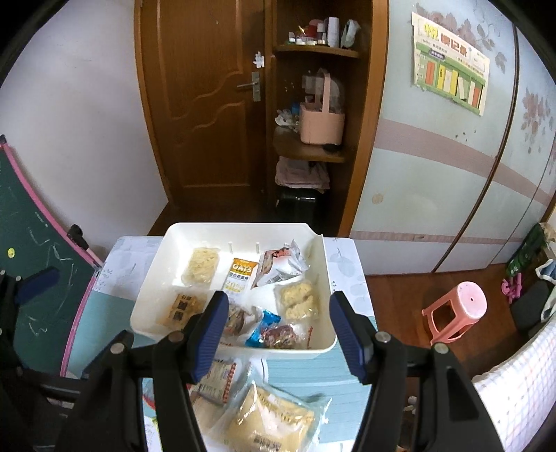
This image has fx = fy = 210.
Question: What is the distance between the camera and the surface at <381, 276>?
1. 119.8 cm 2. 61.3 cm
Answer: 1.

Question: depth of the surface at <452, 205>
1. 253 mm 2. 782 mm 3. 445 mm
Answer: 2.

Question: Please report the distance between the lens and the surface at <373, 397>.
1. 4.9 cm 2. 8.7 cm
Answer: 1.

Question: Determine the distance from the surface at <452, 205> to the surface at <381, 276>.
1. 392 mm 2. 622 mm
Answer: 2.

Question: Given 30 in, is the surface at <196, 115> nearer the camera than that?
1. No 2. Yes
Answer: 1.

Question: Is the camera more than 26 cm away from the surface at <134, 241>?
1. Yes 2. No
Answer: 1.

